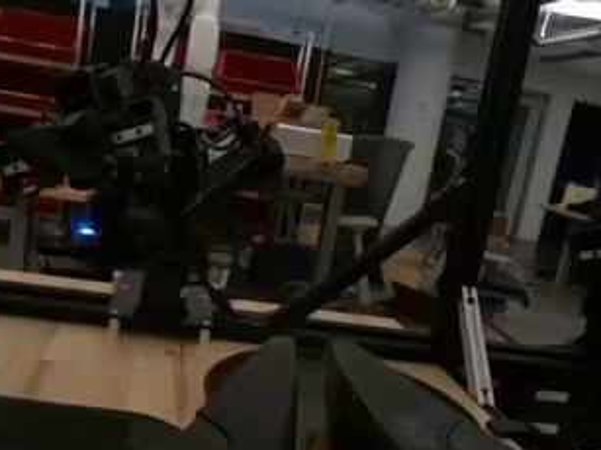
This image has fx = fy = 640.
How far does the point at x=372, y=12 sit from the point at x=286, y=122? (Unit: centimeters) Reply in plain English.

The Euclidean distance from the point at x=286, y=122 to the point at x=372, y=12 measures 296 centimeters.

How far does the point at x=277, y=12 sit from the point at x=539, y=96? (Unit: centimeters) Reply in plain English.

The Euclidean distance from the point at x=539, y=96 to the point at x=277, y=12 measures 219 centimeters.

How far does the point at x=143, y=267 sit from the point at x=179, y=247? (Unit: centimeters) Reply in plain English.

The Euclidean distance from the point at x=179, y=247 to the point at x=143, y=267 measures 5 centimeters.

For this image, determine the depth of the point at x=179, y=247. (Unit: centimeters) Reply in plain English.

The point at x=179, y=247 lies at roughly 74 centimeters from the camera.

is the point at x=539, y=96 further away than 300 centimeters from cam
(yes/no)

Yes

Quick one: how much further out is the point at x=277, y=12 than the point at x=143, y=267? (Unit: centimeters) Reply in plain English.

The camera's distance to the point at x=277, y=12 is greater than its distance to the point at x=143, y=267 by 441 centimeters.

